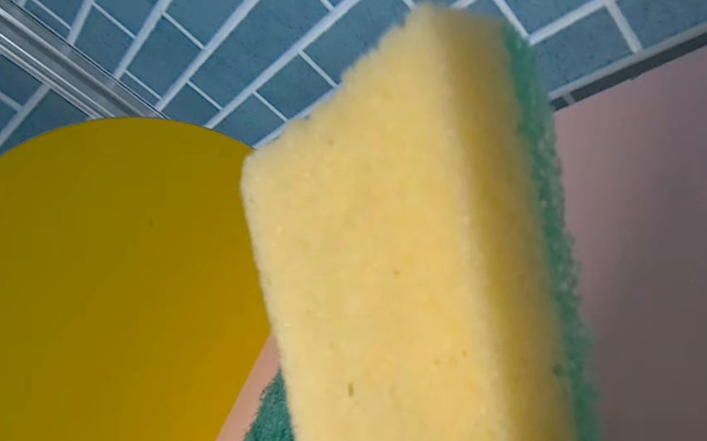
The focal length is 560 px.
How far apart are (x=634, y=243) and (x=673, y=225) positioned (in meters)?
0.012

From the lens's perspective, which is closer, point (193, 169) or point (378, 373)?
point (378, 373)

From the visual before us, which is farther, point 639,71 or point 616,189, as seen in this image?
point 639,71

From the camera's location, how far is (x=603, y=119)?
198 mm

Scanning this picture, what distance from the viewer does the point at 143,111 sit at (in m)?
0.698

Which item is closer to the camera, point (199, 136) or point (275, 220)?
point (275, 220)

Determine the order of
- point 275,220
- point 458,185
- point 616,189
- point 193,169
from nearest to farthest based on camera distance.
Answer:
point 458,185 → point 275,220 → point 616,189 → point 193,169

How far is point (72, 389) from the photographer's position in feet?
0.936

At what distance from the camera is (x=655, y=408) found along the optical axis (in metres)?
0.112

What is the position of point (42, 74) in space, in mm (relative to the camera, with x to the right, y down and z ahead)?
(-276, -119, 682)

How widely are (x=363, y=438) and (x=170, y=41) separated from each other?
544 mm

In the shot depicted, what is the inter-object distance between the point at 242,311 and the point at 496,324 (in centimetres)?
26.8

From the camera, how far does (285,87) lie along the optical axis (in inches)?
22.22

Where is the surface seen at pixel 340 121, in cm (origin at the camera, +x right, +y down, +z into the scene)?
(-0.1, -1.4, 10.1)

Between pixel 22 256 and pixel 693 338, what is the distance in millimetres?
274

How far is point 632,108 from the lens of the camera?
0.616 feet

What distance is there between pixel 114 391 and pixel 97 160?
0.100 m

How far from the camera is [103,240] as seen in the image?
1.004 ft

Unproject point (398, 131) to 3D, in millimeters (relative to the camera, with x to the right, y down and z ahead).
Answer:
(7, -12, 87)

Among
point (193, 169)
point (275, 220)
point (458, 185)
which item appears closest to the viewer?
point (458, 185)

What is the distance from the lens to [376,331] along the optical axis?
95mm

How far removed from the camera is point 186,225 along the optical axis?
0.325 metres

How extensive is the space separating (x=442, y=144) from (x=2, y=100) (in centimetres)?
67.8
